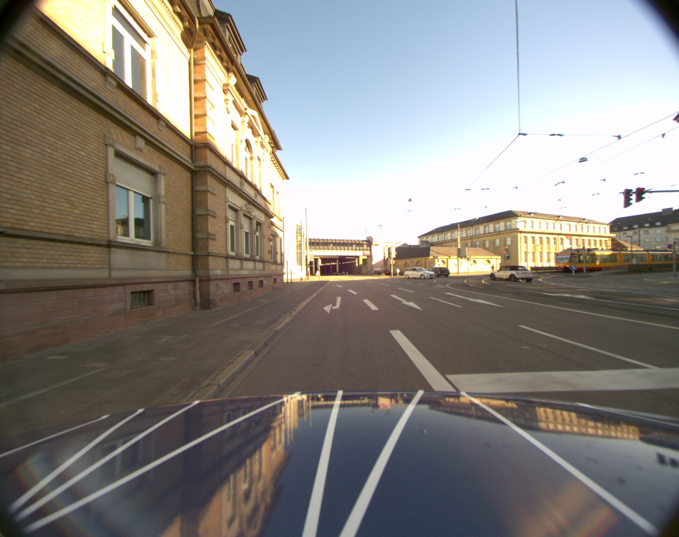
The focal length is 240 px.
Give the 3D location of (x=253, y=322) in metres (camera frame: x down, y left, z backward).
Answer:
(1.57, 2.65, -7.25)

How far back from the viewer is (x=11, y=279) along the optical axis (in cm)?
387

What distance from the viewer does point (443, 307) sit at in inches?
366

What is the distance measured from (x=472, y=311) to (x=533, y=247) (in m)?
66.3

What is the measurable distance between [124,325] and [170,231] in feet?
10.2

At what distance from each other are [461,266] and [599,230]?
5452 centimetres

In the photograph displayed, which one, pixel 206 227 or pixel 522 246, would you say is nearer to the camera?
pixel 206 227

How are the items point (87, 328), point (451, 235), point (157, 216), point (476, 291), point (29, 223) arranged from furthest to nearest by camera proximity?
point (451, 235)
point (476, 291)
point (157, 216)
point (87, 328)
point (29, 223)

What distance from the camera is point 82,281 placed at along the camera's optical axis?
491 centimetres

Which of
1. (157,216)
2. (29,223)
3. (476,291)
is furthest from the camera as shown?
(476,291)

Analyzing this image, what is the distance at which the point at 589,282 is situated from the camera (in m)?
20.6

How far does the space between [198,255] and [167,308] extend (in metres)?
2.15

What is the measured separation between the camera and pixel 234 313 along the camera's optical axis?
8.70 meters

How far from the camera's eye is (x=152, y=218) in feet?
22.7

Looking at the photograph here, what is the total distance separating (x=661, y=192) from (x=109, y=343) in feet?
87.1

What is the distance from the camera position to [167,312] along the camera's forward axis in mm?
7128

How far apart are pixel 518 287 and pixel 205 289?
18.4m

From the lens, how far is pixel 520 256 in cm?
5653

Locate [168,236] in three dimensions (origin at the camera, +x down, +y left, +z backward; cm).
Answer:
(-108, 535, -741)

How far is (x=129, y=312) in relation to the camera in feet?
19.9

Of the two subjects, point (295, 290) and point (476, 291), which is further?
point (295, 290)

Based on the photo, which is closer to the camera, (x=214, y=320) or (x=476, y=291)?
(x=214, y=320)

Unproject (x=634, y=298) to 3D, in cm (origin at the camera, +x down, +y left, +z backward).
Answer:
(121, -1314, -1065)
